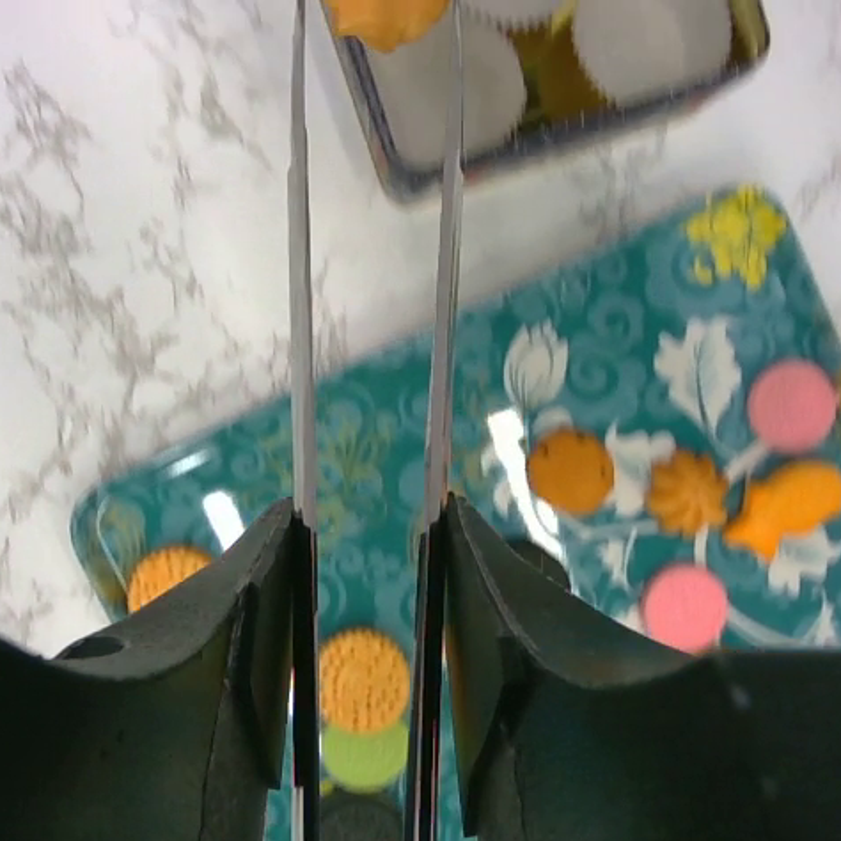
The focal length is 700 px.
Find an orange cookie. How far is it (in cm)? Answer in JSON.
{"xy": [167, 566], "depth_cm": 32.9}
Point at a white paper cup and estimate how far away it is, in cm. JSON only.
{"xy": [641, 48], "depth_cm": 33.1}
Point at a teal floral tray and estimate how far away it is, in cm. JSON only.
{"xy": [637, 346], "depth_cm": 34.6}
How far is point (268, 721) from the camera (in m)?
0.09
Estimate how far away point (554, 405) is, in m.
0.34
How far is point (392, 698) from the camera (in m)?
0.33
